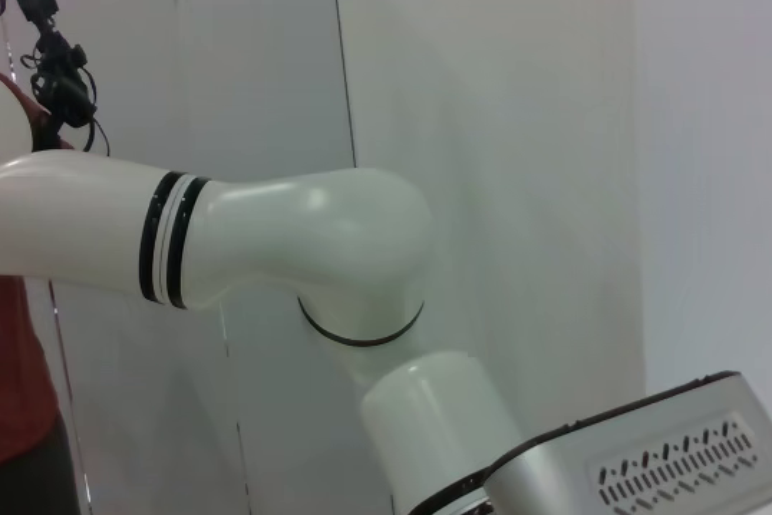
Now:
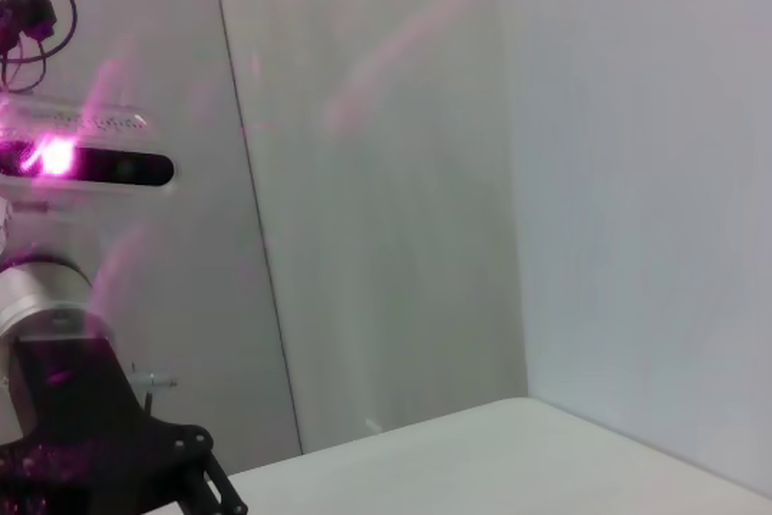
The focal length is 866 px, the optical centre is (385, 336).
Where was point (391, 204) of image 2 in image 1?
[504, 288]
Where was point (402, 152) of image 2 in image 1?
[519, 239]
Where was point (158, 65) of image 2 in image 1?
[285, 146]
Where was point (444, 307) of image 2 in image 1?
[554, 394]
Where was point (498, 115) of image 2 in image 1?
[622, 208]
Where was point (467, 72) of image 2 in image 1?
[591, 165]
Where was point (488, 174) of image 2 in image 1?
[608, 265]
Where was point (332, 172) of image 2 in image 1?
[446, 254]
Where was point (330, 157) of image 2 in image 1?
[445, 238]
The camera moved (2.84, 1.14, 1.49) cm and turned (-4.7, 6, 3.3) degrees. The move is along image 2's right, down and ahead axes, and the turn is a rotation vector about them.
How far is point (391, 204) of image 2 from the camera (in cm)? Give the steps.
Match in image 1: (504, 288)
Lens distortion: small
Without the rotation = (504, 288) rotated by (4.7, -6, -3.3) degrees = (408, 213)
Disparity in x = 408 − 391 = 17 px
Pixels from centre = 408 − 385 = 23 px
Depth = (focal length × move right − pixels from centre × move ahead) ÷ disparity = (866 × 2.84 − 23 × 1.49) ÷ 17 = (2459.44 − 34.27) ÷ 17 = 2425.17 ÷ 17 = 142.7 cm
